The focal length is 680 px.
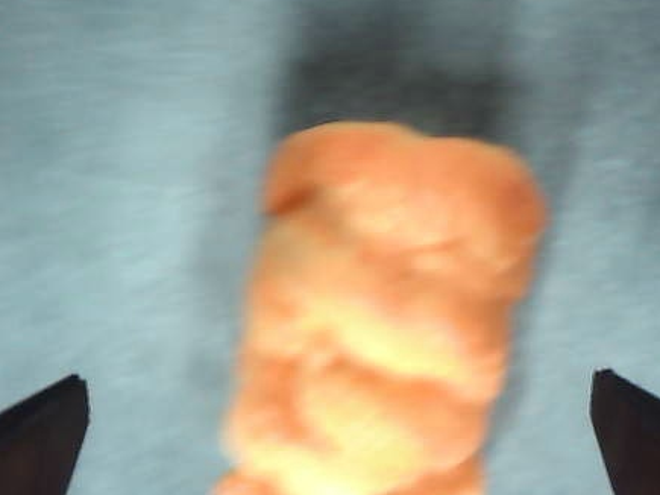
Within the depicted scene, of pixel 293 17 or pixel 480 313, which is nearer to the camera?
pixel 480 313

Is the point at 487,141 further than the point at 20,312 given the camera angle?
No

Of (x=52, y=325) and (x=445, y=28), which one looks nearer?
(x=445, y=28)

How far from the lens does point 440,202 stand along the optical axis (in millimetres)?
123

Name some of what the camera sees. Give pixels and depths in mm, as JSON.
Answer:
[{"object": "bread", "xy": [372, 371], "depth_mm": 129}]

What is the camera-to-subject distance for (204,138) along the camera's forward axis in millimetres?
179

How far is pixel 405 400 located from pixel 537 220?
43 mm

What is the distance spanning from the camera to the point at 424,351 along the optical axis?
12.7cm

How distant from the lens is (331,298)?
12.8cm

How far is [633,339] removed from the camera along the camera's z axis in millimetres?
167

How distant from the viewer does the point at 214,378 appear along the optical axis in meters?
0.195

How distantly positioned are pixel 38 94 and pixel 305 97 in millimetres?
75

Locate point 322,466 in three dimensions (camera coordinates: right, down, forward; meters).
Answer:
(-0.001, 0.042, 0.133)

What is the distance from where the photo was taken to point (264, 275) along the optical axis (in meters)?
0.139

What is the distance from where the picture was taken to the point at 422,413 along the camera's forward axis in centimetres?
13.0

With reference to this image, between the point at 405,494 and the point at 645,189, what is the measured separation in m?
0.088

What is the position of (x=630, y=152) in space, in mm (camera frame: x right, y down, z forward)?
(69, -22, 157)

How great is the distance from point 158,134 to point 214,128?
16 millimetres
